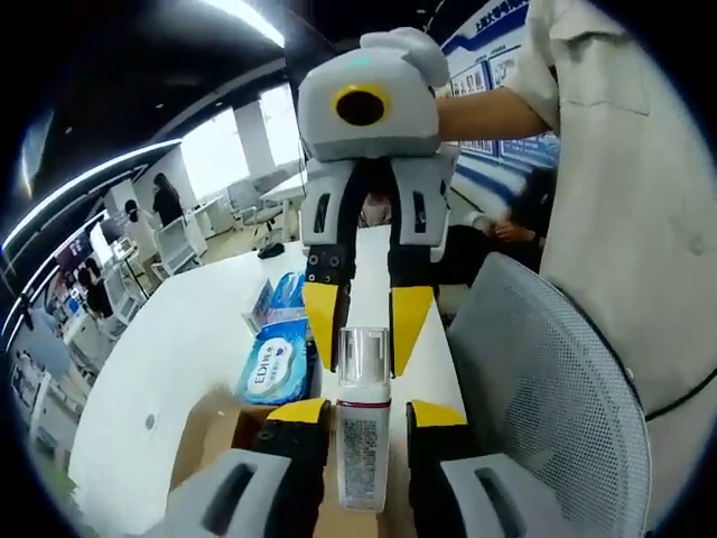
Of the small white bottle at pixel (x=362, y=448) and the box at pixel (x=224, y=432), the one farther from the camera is the box.
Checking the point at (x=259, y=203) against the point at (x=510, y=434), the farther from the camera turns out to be the point at (x=259, y=203).
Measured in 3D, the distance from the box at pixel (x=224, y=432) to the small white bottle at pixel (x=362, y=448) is 22.7 cm.
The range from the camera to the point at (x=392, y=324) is 11.9 cm.
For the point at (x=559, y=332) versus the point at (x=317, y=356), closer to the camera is the point at (x=559, y=332).
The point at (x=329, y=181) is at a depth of 13.1 cm.
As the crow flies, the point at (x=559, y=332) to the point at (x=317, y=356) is 35.2 cm.
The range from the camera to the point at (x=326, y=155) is 12.3 cm.
